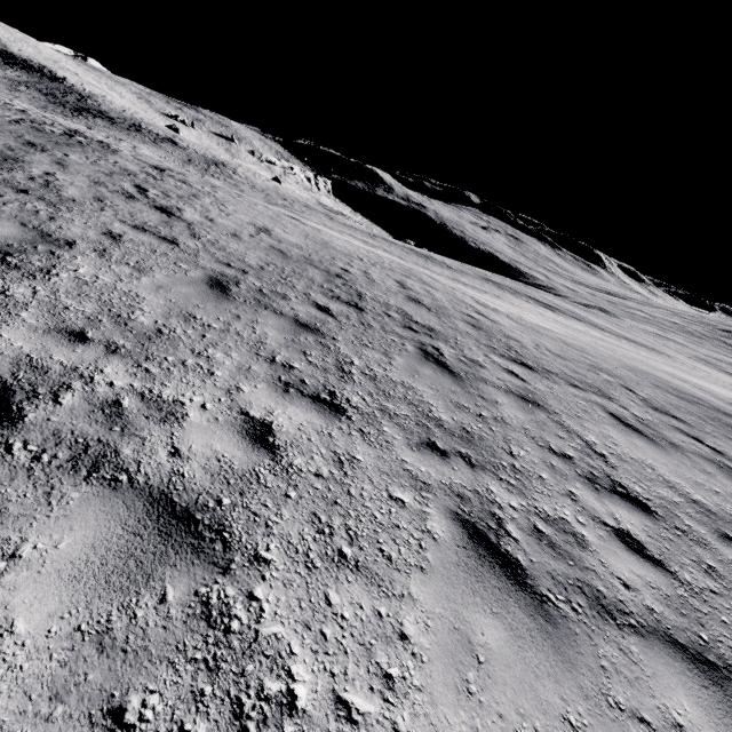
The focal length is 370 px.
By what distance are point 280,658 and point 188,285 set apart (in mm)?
5563

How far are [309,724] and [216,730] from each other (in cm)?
42

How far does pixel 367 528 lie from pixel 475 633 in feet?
3.23

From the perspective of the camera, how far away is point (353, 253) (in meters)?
14.8

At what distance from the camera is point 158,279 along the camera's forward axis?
5820 mm

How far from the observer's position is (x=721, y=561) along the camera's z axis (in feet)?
13.7

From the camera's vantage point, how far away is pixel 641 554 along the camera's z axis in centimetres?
381

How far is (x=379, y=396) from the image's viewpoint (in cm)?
494

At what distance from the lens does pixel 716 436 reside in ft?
28.2

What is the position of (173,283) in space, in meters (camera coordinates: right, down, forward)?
(-3.11, -1.34, 5.90)

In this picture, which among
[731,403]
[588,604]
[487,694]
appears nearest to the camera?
[487,694]

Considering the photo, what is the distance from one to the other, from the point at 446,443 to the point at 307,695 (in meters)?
3.02

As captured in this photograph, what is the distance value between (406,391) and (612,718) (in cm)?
368

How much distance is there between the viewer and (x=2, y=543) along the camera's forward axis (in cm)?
198

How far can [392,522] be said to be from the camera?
3.06m

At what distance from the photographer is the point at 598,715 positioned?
88.1 inches

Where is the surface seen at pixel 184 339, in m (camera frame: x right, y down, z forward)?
(-2.26, -0.33, 4.55)

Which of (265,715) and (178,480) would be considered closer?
(265,715)

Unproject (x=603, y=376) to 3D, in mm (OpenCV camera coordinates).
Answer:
(6565, 301, 10125)

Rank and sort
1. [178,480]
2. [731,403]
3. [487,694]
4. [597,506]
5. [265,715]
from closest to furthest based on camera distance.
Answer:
1. [265,715]
2. [487,694]
3. [178,480]
4. [597,506]
5. [731,403]

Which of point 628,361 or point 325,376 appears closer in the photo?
point 325,376

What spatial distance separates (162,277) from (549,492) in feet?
21.0

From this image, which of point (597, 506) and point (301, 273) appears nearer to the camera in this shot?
point (597, 506)
